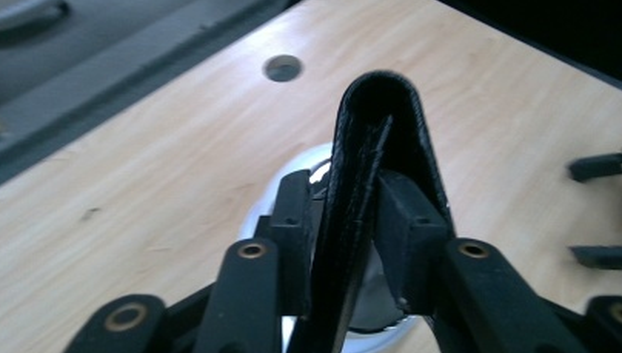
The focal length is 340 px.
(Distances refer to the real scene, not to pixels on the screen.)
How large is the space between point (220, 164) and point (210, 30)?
120.8 cm

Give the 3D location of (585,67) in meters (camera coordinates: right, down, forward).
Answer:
(0.951, -0.378, 1.153)

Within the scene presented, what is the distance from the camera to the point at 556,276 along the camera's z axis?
0.938 feet

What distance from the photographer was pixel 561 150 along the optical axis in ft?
1.147

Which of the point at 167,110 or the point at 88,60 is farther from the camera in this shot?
the point at 88,60

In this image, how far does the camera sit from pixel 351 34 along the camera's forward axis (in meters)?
0.451

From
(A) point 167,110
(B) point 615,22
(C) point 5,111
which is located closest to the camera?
(A) point 167,110

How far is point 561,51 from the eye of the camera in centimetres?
117.7

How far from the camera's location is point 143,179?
34.8cm

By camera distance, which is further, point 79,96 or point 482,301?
point 79,96

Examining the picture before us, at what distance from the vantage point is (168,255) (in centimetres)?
30.7

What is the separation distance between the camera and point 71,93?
1205mm

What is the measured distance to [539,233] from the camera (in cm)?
30.6

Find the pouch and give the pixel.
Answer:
(379,148)

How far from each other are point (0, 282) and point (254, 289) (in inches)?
14.49

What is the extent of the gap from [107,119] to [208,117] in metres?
0.966

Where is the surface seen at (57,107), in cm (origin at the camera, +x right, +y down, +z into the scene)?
(-89.9, -24.6, 117.5)

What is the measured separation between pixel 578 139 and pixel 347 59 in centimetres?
27.3
